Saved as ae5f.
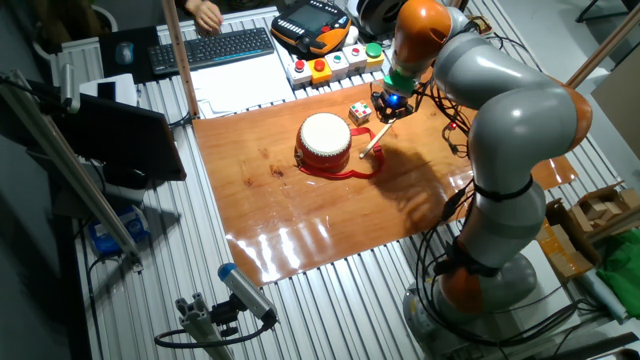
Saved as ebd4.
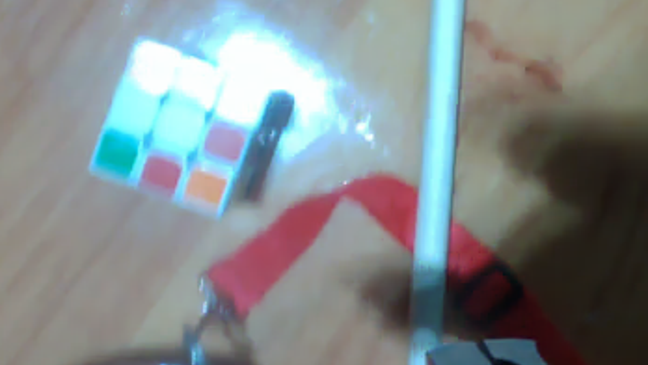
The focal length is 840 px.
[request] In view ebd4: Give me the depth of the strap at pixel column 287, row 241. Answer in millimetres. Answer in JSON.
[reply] {"estimate_mm": 376}
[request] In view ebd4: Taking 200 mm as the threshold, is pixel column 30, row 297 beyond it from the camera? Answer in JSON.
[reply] {"estimate": true}
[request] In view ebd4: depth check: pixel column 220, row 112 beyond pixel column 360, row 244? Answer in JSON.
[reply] {"estimate": false}
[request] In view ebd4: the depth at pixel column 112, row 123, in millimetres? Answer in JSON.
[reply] {"estimate_mm": 321}
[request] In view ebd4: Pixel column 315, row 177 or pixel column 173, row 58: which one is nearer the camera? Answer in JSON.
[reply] {"estimate": "pixel column 173, row 58"}
